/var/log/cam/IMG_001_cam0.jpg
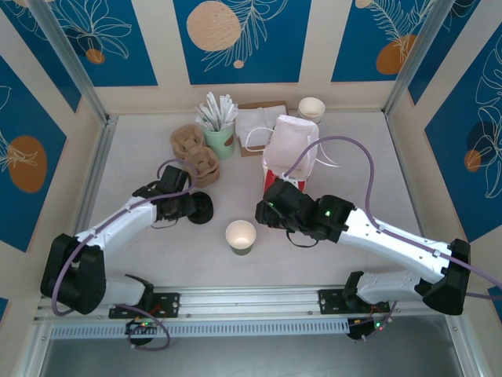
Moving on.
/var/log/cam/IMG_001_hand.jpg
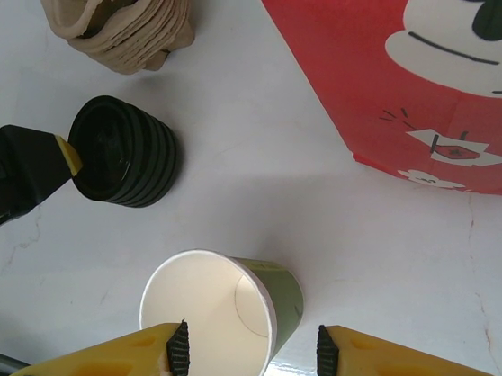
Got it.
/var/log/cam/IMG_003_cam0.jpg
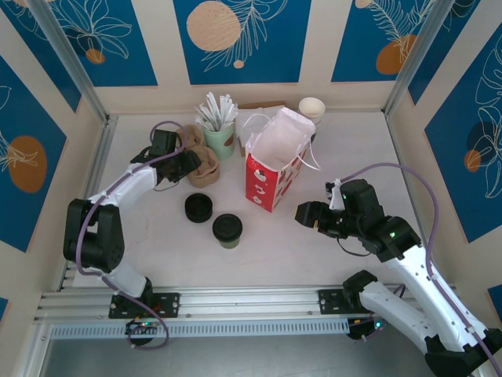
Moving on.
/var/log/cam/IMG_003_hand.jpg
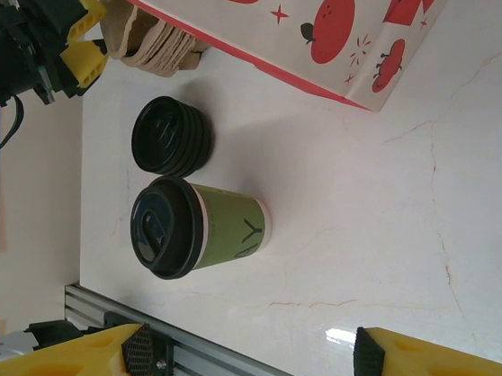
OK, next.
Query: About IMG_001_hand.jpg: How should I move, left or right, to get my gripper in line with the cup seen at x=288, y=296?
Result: right
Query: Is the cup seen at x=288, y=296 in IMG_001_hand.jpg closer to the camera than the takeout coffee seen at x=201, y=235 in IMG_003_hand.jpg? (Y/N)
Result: Y
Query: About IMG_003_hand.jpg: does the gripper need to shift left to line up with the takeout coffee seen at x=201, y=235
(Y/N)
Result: Y
